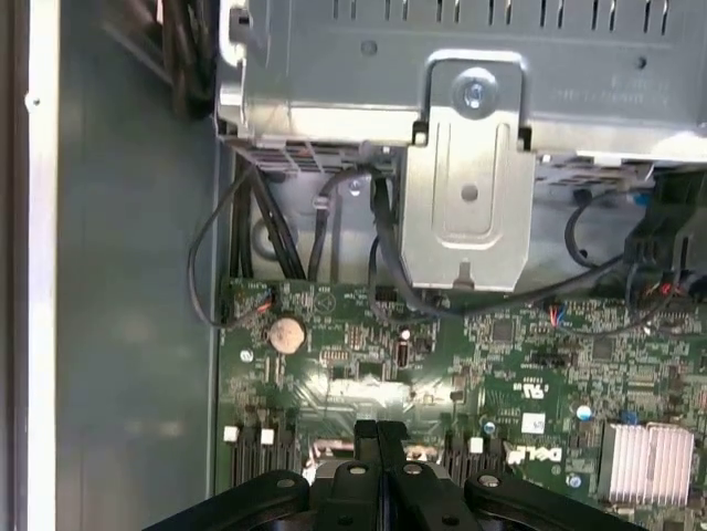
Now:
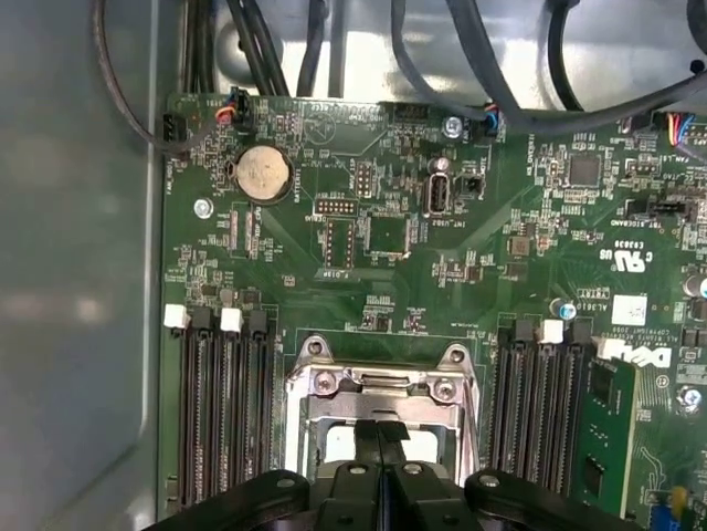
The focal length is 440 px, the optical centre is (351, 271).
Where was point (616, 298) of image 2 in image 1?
[525, 415]
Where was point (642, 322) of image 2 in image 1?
[542, 431]
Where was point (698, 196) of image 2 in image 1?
[579, 348]
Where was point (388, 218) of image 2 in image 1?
[370, 363]
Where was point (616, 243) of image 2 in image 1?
[524, 379]
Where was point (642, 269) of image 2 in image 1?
[541, 396]
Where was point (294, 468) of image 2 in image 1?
hidden
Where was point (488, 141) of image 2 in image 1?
[438, 312]
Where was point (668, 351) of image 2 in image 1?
[560, 450]
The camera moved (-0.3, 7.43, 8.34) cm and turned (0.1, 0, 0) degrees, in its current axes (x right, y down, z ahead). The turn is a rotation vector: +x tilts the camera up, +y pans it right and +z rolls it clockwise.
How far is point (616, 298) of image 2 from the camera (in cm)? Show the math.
Match in image 1: (525, 415)
Lens distortion: small
With the camera's turn undone = (525, 415) rotated by (-0.1, 0, 0) degrees = (525, 416)
Parallax in y = 416 - 298 = 118 px
Pixels from centre = 416 - 271 = 145 px
Depth = (focal length * move down - pixels from centre * move ahead) / parallax = (440 * 7.43 - 145 * 8.34) / 118 = (3269.2 - 1209.3) / 118 = 2059.9 / 118 = 17.5 cm
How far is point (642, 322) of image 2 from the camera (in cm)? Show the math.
Match in image 1: (542, 431)
Lens distortion: small
With the camera's turn undone = (542, 431) rotated by (-0.1, 0, 0) degrees = (542, 432)
Parallax in y = 432 - 322 = 110 px
Pixels from centre = 432 - 271 = 161 px
Depth = (focal length * move down - pixels from centre * move ahead) / parallax = (440 * 7.43 - 161 * 8.34) / 110 = (3269.2 - 1342.74) / 110 = 1926.46 / 110 = 17.5 cm
